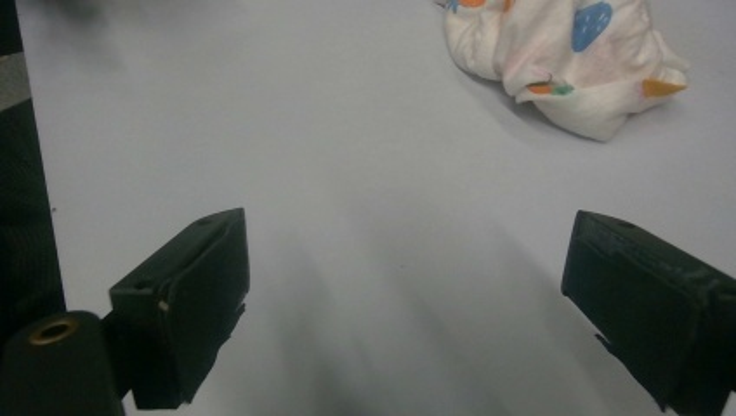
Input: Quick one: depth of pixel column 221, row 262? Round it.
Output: 0.08 metres
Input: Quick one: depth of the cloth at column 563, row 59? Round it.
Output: 0.18 metres
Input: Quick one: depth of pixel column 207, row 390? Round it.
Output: 0.12 metres
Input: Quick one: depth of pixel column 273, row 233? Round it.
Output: 0.16 metres
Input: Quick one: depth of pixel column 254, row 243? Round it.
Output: 0.15 metres
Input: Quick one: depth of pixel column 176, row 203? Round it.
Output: 0.17 metres
